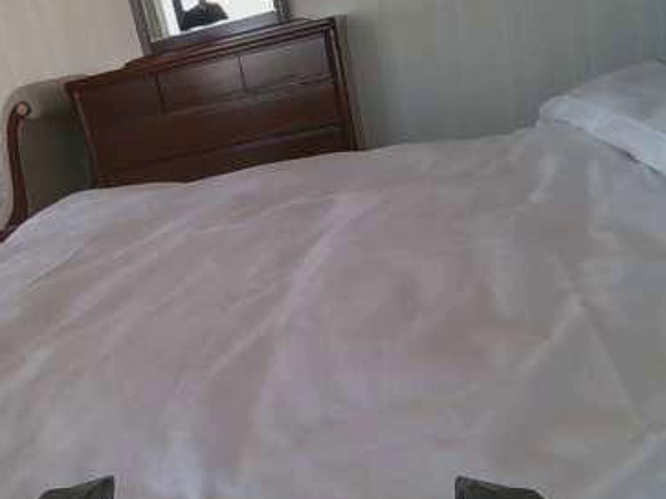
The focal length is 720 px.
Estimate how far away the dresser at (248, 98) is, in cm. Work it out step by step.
Physical size ~ 113.3 cm
Opposite edges: (84, 131), (345, 80)
Size in pixels = sqrt((345 - 84)**2 + (131 - 80)**2) = 266 px
Depth = focal length * physical size / size in pixels = 720 * 113.3 / 266 = 306.7 cm
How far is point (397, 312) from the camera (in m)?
0.626
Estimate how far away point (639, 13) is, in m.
2.942
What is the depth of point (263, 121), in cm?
294.5
